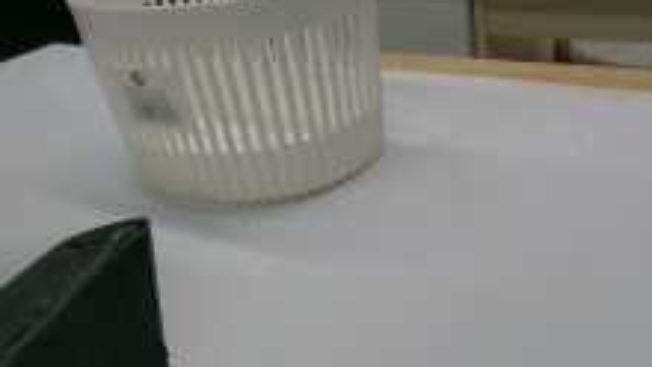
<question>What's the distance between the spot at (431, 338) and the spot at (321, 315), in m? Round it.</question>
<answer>Roughly 0.04 m.</answer>
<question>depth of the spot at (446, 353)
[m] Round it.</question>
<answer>About 0.21 m.</answer>
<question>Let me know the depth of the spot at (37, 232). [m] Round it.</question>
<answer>Roughly 0.34 m.</answer>
